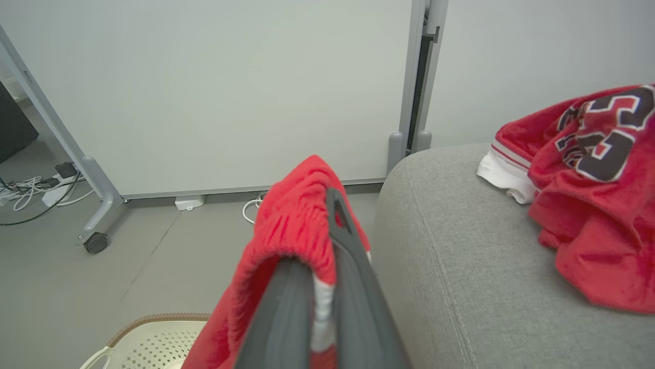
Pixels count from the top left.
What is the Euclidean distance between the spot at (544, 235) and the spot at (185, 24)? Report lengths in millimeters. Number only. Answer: 731
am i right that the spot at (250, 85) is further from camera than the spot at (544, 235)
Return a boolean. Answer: True
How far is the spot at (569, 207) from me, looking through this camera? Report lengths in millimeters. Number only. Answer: 214
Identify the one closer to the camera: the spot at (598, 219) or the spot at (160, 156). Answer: spot at (598, 219)
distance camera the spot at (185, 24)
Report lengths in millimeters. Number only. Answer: 542
